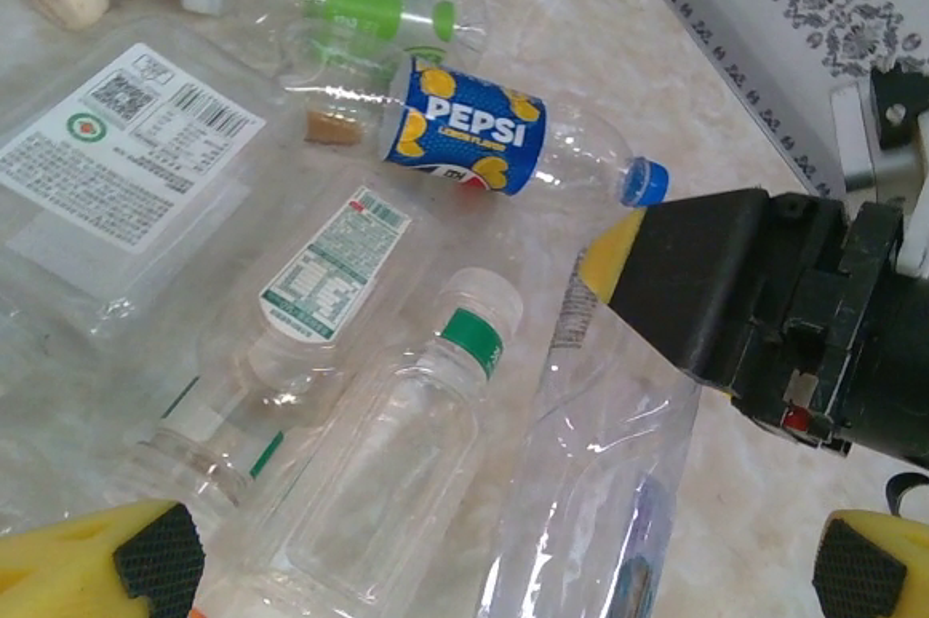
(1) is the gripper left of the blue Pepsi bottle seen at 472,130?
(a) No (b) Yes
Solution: a
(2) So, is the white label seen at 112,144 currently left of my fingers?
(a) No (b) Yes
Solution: b
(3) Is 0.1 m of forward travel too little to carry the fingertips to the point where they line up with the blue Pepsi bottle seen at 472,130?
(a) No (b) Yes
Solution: b
